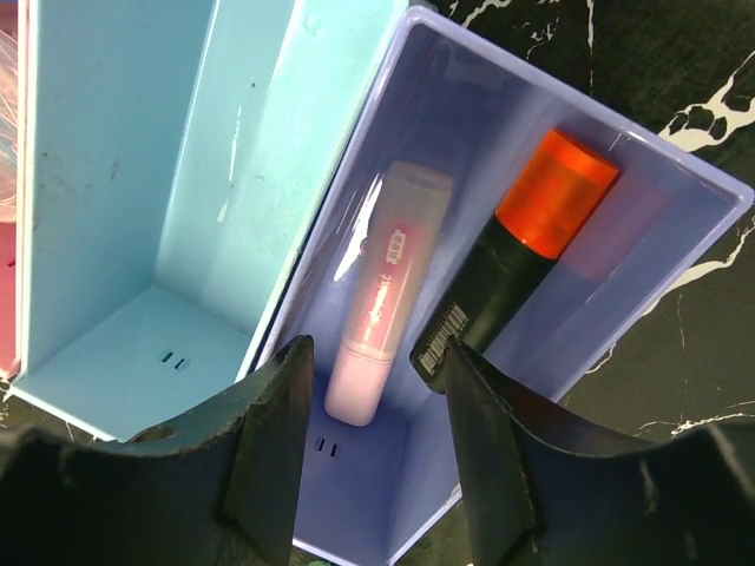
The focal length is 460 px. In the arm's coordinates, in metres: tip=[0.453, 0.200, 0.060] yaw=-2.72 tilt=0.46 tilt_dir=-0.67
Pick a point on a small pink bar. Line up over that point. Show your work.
Small pink bar: pixel (383, 295)
Where the gripper would land: (393, 307)
Error right in the image ≈ -0.003 m
Error up in the image ≈ 0.005 m
Image right, in the arm's axes = (cos(yaw), sin(yaw)) = (cos(-2.72), sin(-2.72)) = (-0.912, -0.409)
Image up, in the arm's axes = (-sin(yaw), cos(yaw)) = (0.409, -0.912)
Move = error right * image right + error up * image up = -0.003 * (-0.912, -0.409) + 0.005 * (0.409, -0.912) = (0.005, -0.003) m
New position = tip + move = (0.453, 0.200) + (0.005, -0.003) = (0.458, 0.197) m
Distance to move = sqrt(0.005^2 + (-0.003)^2) = 0.006 m
Lined up to begin with (within 0.02 m)? 0.006 < 0.02, so yes
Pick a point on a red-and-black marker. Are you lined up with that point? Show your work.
Red-and-black marker: pixel (519, 254)
Where the gripper would land: (393, 307)
Error right in the image ≈ 0.042 m
Error up in the image ≈ 0.026 m
Image right, in the arm's axes = (cos(yaw), sin(yaw)) = (cos(-2.72), sin(-2.72)) = (-0.912, -0.409)
Image up, in the arm's axes = (-sin(yaw), cos(yaw)) = (0.409, -0.912)
Move = error right * image right + error up * image up = 0.042 * (-0.912, -0.409) + 0.026 * (0.409, -0.912) = (-0.028, -0.041) m
New position = tip + move = (0.453, 0.200) + (-0.028, -0.041) = (0.425, 0.159) m
Distance to move = sqrt((-0.028)^2 + (-0.041)^2) = 0.050 m
Lined up (within 0.02 m)? 0.050 >= 0.02, so no
